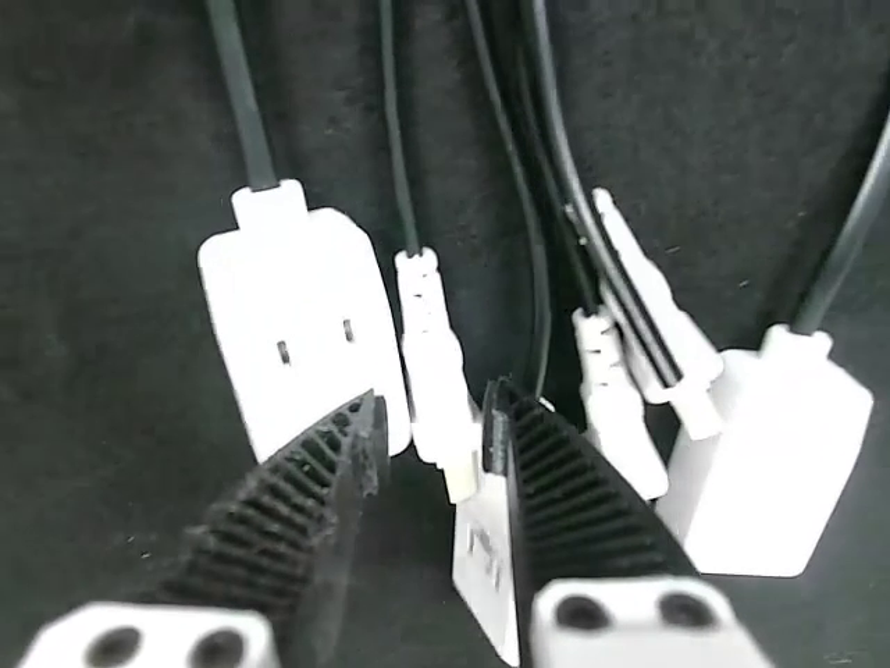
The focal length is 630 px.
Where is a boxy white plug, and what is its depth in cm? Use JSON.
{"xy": [301, 316], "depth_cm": 12.2}
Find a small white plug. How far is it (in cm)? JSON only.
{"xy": [447, 430], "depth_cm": 12.9}
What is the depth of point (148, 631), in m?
0.07
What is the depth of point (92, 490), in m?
0.15
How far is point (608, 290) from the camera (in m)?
0.12
